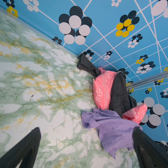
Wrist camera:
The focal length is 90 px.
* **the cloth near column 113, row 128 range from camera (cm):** 44.2
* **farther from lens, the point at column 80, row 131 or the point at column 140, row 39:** point at column 140, row 39
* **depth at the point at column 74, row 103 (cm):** 42.4
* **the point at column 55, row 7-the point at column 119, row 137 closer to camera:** point at column 55, row 7
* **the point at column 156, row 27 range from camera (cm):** 42.4
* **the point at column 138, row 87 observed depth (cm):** 87.4
